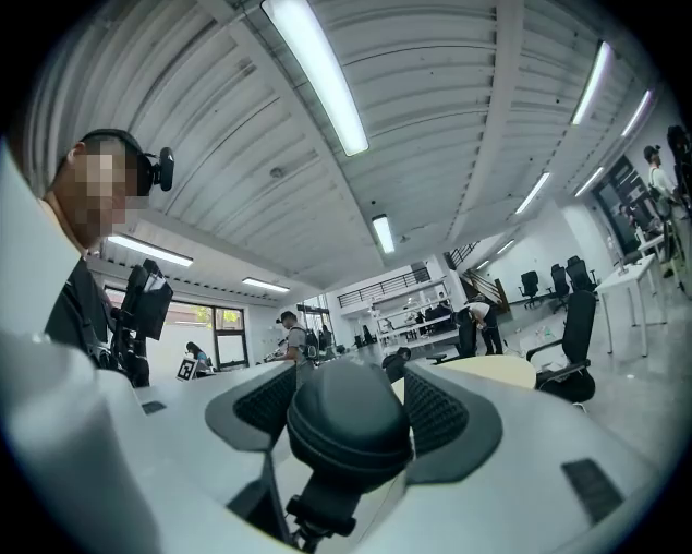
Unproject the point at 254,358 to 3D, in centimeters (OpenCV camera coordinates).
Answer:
(-245.3, 216.1, 380.4)

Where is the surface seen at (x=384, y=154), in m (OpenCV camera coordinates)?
(0.406, -1.324, 1.517)

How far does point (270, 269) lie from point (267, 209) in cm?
136.2

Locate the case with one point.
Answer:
(349, 418)

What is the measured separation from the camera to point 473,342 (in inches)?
60.89

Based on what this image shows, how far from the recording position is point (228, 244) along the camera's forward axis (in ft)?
7.061

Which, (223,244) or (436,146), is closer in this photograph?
(436,146)

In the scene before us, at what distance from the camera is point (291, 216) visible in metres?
2.096

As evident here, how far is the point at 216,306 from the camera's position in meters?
3.552

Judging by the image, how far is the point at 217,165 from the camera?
1.150 m

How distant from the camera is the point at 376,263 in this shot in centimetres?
432.4

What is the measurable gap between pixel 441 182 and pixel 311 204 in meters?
1.894

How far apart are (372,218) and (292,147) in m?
1.228

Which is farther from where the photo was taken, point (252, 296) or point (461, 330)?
point (252, 296)

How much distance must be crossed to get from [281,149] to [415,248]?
362.4 centimetres

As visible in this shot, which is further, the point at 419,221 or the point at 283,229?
the point at 419,221

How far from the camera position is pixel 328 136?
1.248 m

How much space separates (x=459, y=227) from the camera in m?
3.093
